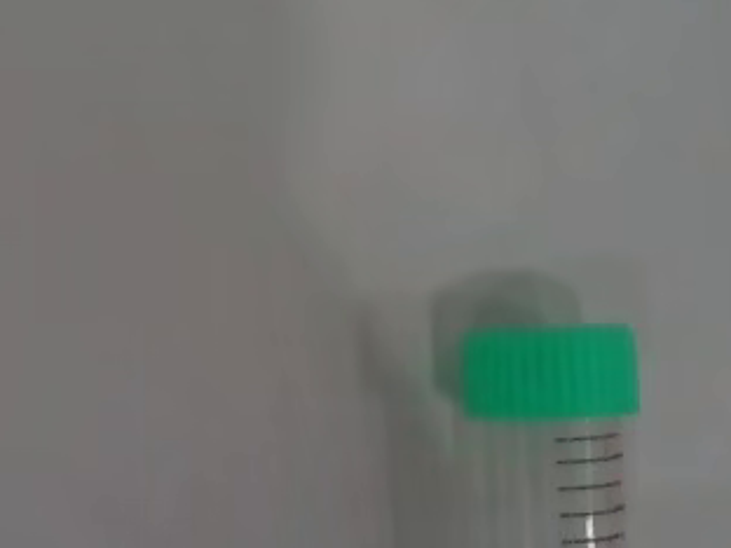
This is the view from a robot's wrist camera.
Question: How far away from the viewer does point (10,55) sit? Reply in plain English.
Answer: Seen from the camera, point (10,55) lies at a depth of 209 mm.

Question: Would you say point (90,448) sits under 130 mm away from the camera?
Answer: no

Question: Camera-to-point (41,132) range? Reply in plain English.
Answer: Point (41,132) lies at roughly 210 mm from the camera.

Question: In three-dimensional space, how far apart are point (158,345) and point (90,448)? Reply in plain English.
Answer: From point (158,345) to point (90,448) it is 18 mm.

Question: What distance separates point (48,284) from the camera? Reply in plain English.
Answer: Point (48,284) has a depth from the camera of 209 mm.

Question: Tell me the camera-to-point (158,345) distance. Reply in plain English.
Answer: The camera sees point (158,345) at a depth of 213 mm.

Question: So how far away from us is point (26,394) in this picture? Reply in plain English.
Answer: Along the camera's viewing axis, point (26,394) is 207 mm out.

